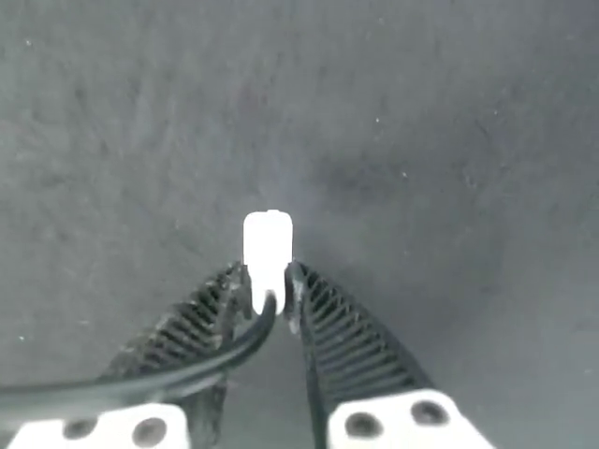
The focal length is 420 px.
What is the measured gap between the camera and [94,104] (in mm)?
151

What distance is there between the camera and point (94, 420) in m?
0.074

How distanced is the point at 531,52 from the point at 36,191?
19.1 cm

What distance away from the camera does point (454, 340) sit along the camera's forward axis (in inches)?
8.05

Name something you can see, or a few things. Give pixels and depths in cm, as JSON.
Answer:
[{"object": "small white plug", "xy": [268, 244], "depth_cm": 13.0}]

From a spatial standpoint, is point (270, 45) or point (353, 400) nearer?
point (353, 400)

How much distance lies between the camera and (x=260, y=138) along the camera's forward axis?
0.162 m

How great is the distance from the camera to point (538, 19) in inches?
5.95

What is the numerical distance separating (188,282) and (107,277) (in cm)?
3.3

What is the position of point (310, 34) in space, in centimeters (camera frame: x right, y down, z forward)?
(0.6, -6.3, 14.7)

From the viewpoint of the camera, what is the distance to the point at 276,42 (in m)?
0.147

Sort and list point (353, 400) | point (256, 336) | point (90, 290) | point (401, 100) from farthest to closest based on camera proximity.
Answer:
point (90, 290) > point (401, 100) > point (256, 336) > point (353, 400)

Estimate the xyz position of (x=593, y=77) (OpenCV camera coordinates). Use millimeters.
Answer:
(114, -54, 161)

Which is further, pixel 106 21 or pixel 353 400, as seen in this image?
pixel 106 21

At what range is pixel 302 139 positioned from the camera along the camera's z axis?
0.163 metres

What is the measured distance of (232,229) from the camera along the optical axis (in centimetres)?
17.7

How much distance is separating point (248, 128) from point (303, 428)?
0.154 m

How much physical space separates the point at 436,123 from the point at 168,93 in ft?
0.331
